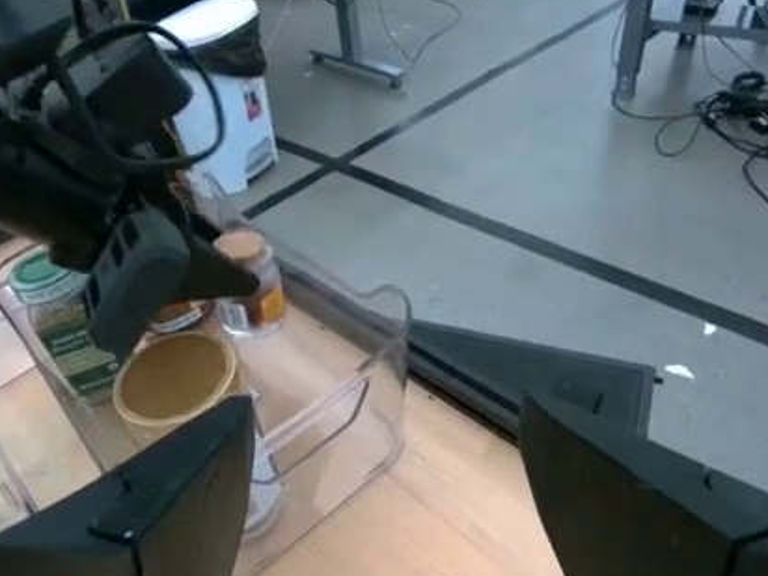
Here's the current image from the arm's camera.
Is it true that the cork lid at (243, 245) is anywhere but the left half of the image?
no
If you were moving the cork lid at (243, 245) instead, would you move it right or left, as the camera sees it, to put it dead centre?
right
